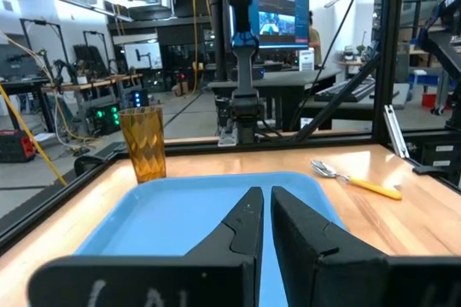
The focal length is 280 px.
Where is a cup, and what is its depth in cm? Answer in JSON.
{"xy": [143, 142], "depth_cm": 52.5}
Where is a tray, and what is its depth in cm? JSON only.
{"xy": [179, 212], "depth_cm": 48.9}
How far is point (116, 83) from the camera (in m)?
5.317
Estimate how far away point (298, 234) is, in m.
0.069
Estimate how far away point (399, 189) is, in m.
0.513
